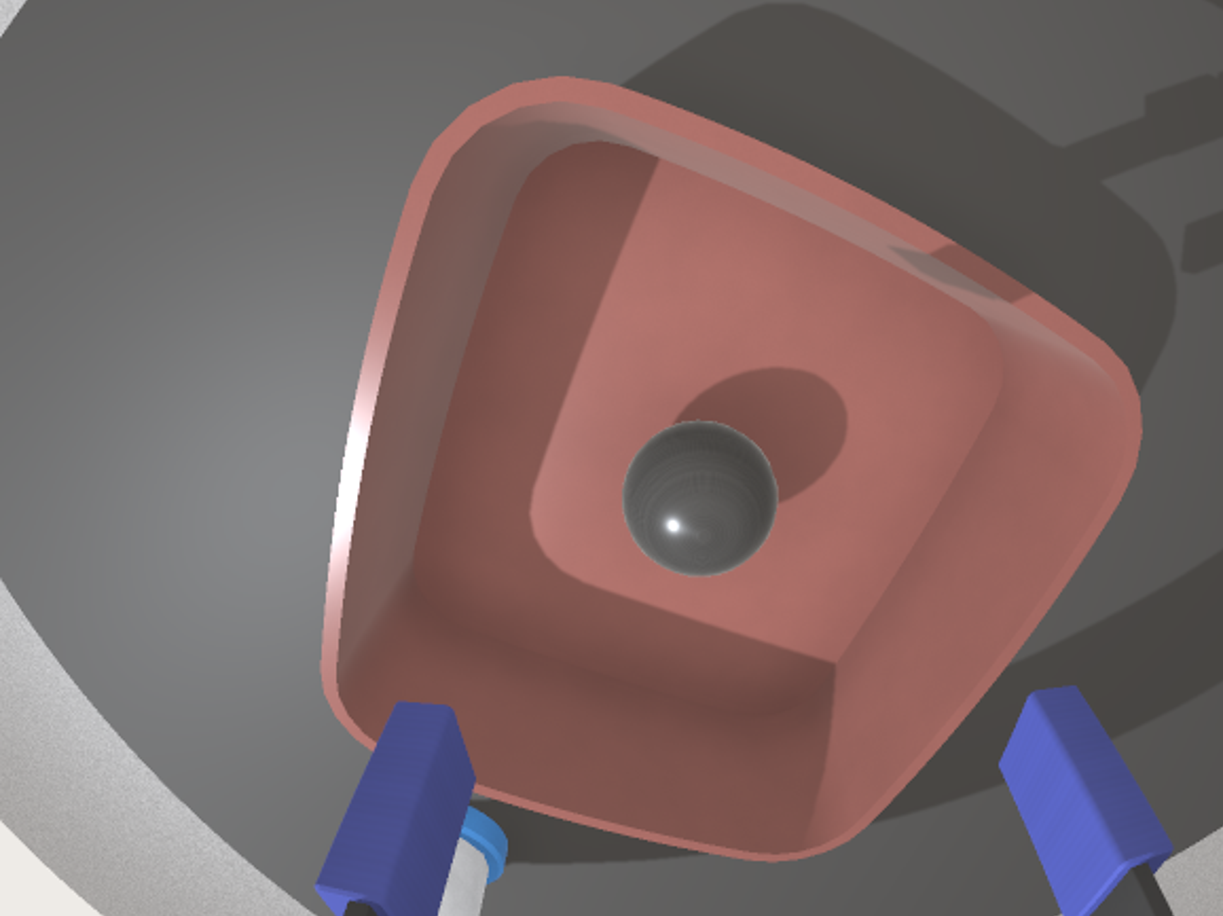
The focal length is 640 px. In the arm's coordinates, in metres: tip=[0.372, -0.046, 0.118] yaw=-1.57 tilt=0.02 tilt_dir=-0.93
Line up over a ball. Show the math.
Ball: pixel (699, 498)
Spot straight below the gripper: (706, 439)
Gap right in the picture ~ -0.003 m
Gap up in the picture ~ -0.014 m
Picture right, in the arm's axes = (cos(yaw), sin(yaw)) = (cos(-1.57), sin(-1.57)) = (0.001, -1.000)
Picture up, in the arm's axes = (-sin(yaw), cos(yaw)) = (1.000, 0.001)
Move = gap right * picture right + gap up * picture up = -0.003 * (0.001, -1.000) + (-0.014) * (1.000, 0.001) = (-0.014, 0.003) m
New position = tip + move = (0.372, -0.046) + (-0.014, 0.003) = (0.358, -0.043) m
Length of the move = sqrt((-0.014)**2 + 0.003**2) = 0.014 m
Lined up before the move (within 0.02 m)? 0.014 < 0.02, so yes
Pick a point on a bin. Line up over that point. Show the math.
Bin: pixel (640, 335)
Spot straight below the gripper: (706, 439)
Gap right in the picture ~ -0.023 m
Gap up in the picture ~ 0.029 m
Picture right, in the arm's axes = (cos(yaw), sin(yaw)) = (cos(-1.57), sin(-1.57)) = (0.001, -1.000)
Picture up, in the arm's axes = (-sin(yaw), cos(yaw)) = (1.000, 0.001)
Move = gap right * picture right + gap up * picture up = -0.023 * (0.001, -1.000) + 0.029 * (1.000, 0.001) = (0.029, 0.023) m
New position = tip + move = (0.372, -0.046) + (0.029, 0.023) = (0.401, -0.023) m
Length of the move = sqrt(0.029**2 + 0.023**2) = 0.037 m
Lined up before the move (within 0.02 m)? 0.037 >= 0.02, so no
